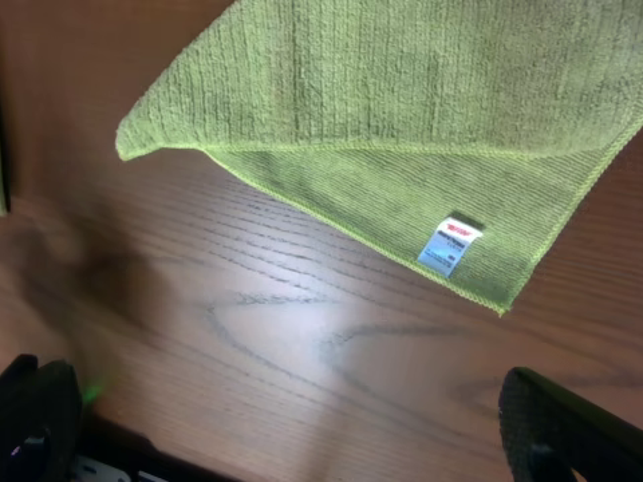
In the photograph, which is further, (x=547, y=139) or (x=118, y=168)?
(x=118, y=168)

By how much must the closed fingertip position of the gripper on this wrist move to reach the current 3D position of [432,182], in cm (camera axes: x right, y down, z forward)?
(7.2, -6.8, 16.4)

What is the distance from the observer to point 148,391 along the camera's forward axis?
1.216 ft

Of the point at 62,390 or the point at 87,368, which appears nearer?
the point at 62,390

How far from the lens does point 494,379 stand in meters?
0.294

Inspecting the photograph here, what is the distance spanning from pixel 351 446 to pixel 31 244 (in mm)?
311

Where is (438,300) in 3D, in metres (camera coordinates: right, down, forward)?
(0.074, 0.038, 0.286)

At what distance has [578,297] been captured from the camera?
0.266 m

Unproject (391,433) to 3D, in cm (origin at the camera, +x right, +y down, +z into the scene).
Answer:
(5.1, 14.2, 32.7)

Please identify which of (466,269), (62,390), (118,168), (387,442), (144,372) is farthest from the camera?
(144,372)

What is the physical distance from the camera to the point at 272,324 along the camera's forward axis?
31.9 cm

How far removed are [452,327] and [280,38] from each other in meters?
0.209

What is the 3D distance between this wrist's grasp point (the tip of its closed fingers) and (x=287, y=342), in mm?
231

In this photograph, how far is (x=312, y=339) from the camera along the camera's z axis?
12.42 inches

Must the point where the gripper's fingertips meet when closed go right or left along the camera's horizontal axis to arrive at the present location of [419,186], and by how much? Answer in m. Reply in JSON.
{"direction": "right", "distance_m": 0.065}

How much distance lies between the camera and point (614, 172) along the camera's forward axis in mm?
242

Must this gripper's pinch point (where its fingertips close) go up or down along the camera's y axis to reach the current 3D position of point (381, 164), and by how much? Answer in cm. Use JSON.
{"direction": "up", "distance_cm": 8.0}

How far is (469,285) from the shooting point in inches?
10.57

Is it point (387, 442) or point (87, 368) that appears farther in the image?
point (87, 368)

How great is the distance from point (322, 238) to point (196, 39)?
0.148 meters

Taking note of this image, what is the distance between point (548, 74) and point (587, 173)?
5.7 centimetres

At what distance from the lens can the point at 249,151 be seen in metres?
0.277

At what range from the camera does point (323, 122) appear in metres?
0.260

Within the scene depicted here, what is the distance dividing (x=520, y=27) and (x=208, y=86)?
17.7 cm

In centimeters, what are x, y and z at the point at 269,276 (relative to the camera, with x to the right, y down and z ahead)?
(-3.7, 2.5, 30.7)

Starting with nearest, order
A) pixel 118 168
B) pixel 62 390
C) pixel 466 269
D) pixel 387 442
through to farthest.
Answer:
pixel 62 390 < pixel 466 269 < pixel 118 168 < pixel 387 442

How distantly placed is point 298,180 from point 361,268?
71 millimetres
